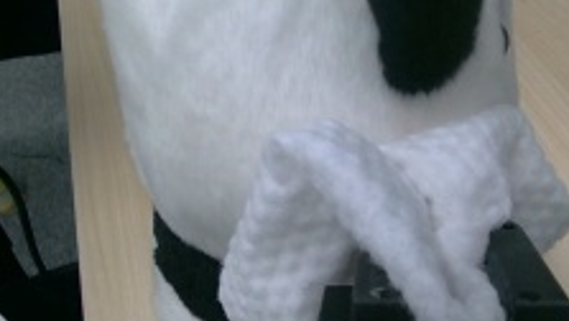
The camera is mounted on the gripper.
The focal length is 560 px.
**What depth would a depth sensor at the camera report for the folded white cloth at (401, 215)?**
approx. 7.9 centimeters

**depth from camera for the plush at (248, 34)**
approx. 12.1 centimeters

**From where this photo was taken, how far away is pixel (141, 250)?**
approx. 32.8 centimeters

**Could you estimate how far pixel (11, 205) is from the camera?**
approx. 131.2 centimeters

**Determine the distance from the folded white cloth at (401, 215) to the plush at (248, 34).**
approx. 5.8 centimeters

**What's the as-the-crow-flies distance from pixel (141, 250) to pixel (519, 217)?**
approx. 26.0 centimeters

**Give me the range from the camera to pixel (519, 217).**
approx. 10.5 centimeters

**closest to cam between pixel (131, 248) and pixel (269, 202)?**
pixel (269, 202)

